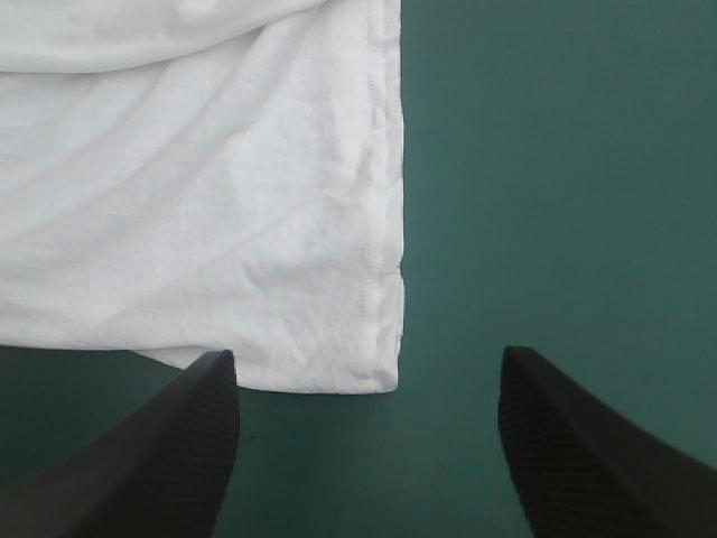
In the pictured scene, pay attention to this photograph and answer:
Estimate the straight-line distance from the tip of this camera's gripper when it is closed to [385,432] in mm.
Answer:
189

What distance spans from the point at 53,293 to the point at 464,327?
21.8 centimetres

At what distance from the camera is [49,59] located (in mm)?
295

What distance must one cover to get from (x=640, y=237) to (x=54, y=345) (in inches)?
12.98

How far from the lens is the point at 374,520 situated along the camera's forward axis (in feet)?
0.948

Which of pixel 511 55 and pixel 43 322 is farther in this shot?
pixel 511 55

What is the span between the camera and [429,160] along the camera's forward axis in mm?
328

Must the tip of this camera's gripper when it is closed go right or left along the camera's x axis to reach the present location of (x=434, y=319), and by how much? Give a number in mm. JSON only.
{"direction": "right", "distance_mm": 42}

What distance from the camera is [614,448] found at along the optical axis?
3.11 inches

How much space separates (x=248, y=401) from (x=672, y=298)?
0.251 metres

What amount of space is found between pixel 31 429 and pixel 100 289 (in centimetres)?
7.4

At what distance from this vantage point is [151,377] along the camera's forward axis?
0.933 ft

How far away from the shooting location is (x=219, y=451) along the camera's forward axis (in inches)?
4.23

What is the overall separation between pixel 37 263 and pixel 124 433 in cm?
23.8

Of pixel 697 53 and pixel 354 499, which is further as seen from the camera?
pixel 697 53

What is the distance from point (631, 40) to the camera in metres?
0.359

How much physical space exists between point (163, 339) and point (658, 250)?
288 mm

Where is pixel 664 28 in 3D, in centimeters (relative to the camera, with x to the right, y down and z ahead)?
(20.0, -13.9, 36.3)

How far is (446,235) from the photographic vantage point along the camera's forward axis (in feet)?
1.053

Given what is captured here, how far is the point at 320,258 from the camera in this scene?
31.0 cm

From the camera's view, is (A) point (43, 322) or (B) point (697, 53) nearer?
(A) point (43, 322)

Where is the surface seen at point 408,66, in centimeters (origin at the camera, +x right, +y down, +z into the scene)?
(3.1, -10.7, 33.7)

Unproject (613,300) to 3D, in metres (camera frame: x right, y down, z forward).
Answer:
(0.149, 0.034, 0.325)

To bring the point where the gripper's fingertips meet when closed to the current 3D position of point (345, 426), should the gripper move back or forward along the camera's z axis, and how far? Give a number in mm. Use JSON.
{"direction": "forward", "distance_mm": 173}

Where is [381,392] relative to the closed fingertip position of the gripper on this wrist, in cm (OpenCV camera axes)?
(1.2, 4.9, 17.9)
